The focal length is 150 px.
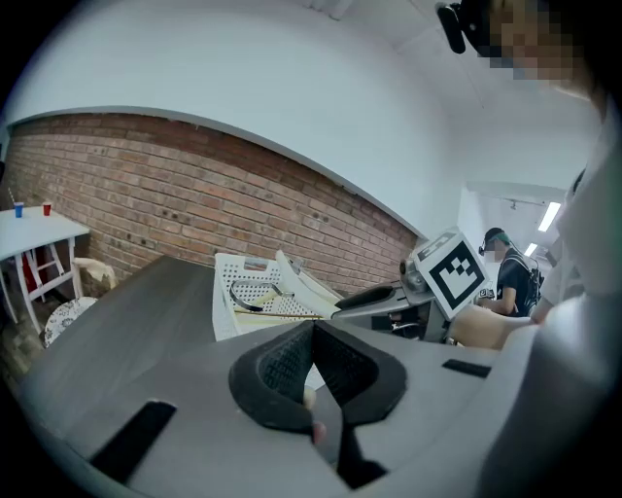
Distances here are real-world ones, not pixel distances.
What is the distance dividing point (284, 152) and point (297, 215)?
1.118ft

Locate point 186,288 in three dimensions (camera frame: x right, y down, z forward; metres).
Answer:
(-0.480, 0.153, 0.448)

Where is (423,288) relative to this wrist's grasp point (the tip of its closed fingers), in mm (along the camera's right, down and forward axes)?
(116, -9, 28)

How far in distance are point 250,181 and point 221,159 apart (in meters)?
0.19

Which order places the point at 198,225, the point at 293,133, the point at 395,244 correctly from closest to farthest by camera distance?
the point at 293,133 → the point at 198,225 → the point at 395,244

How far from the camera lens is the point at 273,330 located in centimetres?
8.6

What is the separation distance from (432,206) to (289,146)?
1.32 m

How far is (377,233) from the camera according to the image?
1089mm

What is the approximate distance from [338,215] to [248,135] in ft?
2.19

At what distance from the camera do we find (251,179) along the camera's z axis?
2.225 feet

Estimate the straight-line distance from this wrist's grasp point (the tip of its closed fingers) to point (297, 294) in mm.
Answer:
104

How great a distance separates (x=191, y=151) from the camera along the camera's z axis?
1.719 ft

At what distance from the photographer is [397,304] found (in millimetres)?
143

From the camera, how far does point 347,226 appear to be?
0.96 metres

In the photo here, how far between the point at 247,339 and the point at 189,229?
812mm

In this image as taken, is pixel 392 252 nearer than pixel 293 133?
No

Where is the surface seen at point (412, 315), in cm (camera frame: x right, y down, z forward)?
(11.6, 7.8, 14.2)

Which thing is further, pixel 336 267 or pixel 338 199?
pixel 336 267

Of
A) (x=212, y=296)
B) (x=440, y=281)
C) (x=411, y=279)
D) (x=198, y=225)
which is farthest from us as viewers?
(x=198, y=225)

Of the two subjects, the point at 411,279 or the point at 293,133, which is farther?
the point at 293,133

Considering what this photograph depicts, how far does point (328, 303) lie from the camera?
201 mm

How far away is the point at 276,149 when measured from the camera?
2.031ft

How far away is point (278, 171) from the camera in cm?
71.9

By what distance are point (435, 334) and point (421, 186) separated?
1287 millimetres

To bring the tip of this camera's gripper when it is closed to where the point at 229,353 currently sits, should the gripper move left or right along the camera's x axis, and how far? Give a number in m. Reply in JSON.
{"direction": "left", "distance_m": 0.046}

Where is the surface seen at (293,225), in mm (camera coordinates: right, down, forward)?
(-109, -131, 821)

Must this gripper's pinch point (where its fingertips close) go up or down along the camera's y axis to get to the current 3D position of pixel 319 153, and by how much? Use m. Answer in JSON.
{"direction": "up", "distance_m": 0.518}
